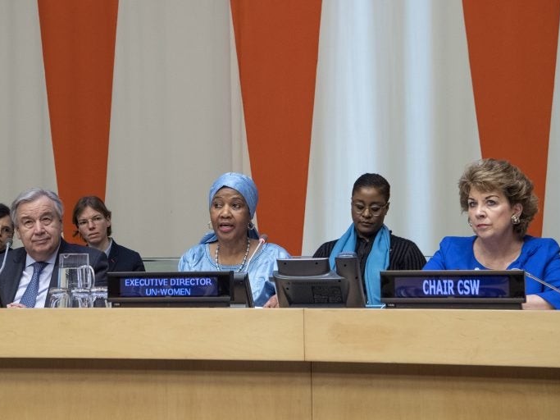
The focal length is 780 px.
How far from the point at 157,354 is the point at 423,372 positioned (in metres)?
0.59

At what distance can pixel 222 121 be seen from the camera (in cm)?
420

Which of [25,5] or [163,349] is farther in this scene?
[25,5]

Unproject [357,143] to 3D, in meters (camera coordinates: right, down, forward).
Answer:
(0.39, -0.34, 3.95)

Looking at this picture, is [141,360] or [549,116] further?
[549,116]

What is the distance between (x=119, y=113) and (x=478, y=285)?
2.98 metres

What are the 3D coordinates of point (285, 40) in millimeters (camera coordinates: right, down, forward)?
(30, -880, 4035)

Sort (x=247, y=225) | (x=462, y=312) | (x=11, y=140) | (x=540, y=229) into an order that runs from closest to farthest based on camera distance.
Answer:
(x=462, y=312), (x=247, y=225), (x=540, y=229), (x=11, y=140)

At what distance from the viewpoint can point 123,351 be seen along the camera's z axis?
1775 mm

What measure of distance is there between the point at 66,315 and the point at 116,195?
2.52 metres

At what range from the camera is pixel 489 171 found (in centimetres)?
247

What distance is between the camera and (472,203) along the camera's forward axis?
98.3 inches

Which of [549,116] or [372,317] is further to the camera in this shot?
[549,116]

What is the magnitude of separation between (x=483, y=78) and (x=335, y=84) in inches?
28.9

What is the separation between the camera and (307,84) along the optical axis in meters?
4.00

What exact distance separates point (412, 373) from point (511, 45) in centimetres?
258

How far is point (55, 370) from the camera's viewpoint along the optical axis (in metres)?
1.86

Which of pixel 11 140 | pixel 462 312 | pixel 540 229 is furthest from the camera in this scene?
pixel 11 140

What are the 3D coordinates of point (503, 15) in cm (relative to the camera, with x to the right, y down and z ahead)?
(110, -95, 382)

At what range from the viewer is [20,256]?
9.00ft

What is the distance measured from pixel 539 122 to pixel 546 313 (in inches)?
93.6

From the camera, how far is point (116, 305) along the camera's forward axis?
1.97m

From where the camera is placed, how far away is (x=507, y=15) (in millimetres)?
3811
